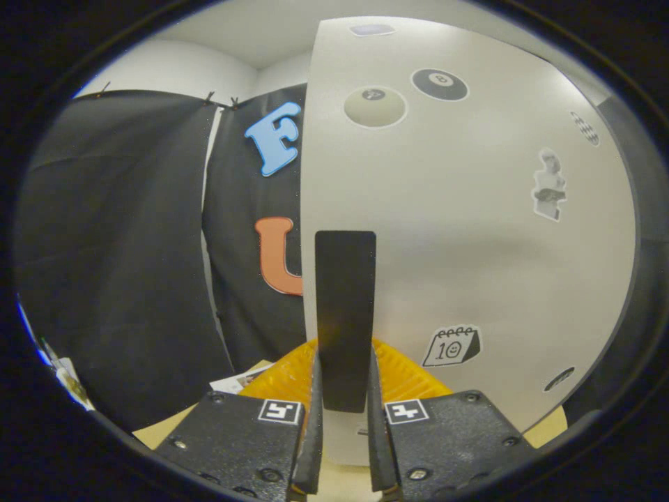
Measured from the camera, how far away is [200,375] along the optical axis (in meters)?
0.738

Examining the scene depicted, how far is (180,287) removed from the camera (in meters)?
0.755

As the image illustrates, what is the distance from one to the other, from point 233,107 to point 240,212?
30.36 inches

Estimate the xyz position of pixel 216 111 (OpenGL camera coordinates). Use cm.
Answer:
(-65.5, 87.4, -85.8)

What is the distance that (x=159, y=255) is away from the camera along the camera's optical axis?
693 millimetres

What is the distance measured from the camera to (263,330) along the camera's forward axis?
2.707ft

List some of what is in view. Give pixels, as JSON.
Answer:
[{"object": "orange ribbed plate", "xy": [286, 379]}]

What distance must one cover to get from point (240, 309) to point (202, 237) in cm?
41.2

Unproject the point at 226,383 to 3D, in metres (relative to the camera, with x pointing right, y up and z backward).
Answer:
(-0.314, -0.433, -0.478)

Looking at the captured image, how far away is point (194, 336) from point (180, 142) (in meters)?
1.003

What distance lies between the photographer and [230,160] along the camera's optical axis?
2.927ft

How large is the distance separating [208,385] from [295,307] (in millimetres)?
693

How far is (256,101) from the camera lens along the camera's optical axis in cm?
88.7

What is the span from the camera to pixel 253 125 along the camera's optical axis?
0.881 meters

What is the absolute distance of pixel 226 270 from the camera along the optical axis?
86.7 cm
